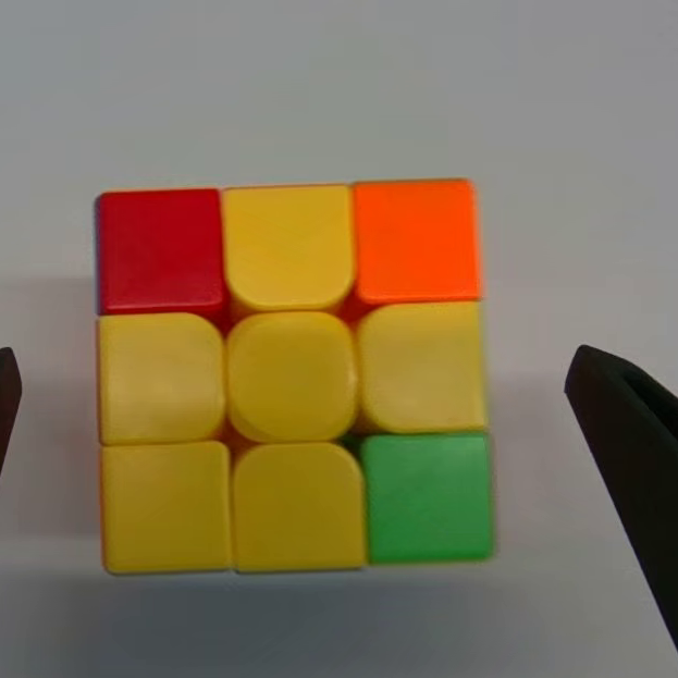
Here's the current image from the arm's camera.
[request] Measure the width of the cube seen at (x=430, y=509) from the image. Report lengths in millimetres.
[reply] 19
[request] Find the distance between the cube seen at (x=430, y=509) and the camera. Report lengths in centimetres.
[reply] 10.4
